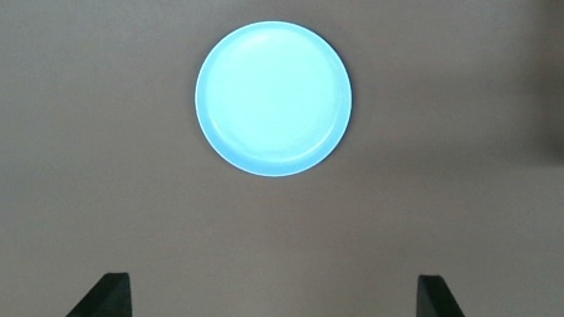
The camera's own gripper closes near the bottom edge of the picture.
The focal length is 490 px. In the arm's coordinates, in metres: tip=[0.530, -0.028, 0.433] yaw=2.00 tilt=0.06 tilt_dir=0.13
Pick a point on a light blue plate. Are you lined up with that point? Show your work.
Light blue plate: pixel (273, 84)
Where the gripper would land: (301, 119)
Error right in the picture ≈ -0.034 m
Error up in the picture ≈ 0.042 m
Picture right, in the arm's axes = (cos(yaw), sin(yaw)) = (cos(2.00), sin(2.00)) = (-0.416, 0.909)
Picture up, in the arm's axes = (-sin(yaw), cos(yaw)) = (-0.909, -0.416)
Move = error right * picture right + error up * picture up = -0.034 * (-0.416, 0.909) + 0.042 * (-0.909, -0.416) = (-0.024, -0.048) m
Target = tip + move = (0.530, -0.028) + (-0.024, -0.048) = (0.506, -0.076) m
Length of the move = sqrt((-0.024)^2 + (-0.048)^2) = 0.054 m
Lined up (within 0.02 m)? 0.054 >= 0.02, so no
